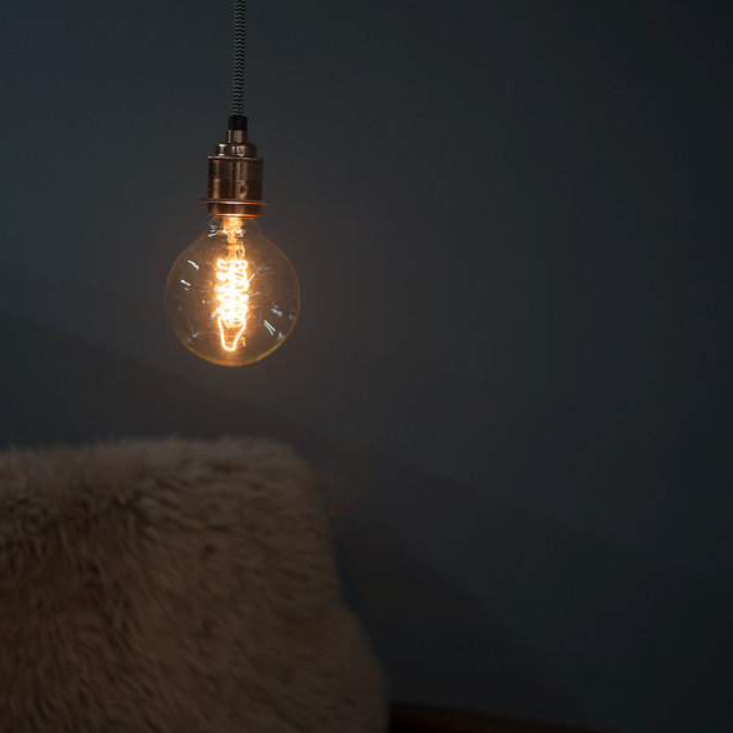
1. Guess the length of the spiral filament @ 232,288. I need it in centimetres.
9.4 cm
2. check: width of the spiral filament @ 232,288 < 4.5 cm? Yes or no?
Yes
3. How far does the spiral filament @ 232,288 lie from the point of view of this shot? I need it in centimetres.
85.5 cm
